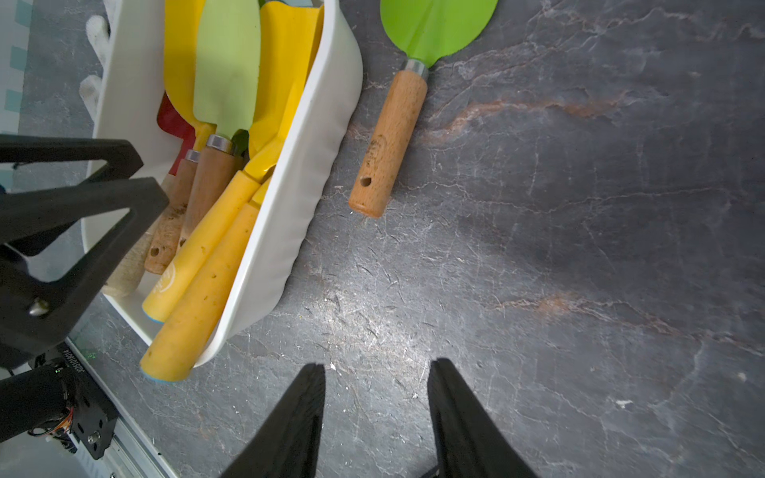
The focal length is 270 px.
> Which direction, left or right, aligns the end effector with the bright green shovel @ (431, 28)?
Right
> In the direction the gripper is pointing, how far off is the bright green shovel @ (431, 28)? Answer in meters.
Roughly 0.135m
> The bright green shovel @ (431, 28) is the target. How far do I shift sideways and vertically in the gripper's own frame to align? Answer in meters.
0.032m to the right and 0.118m up
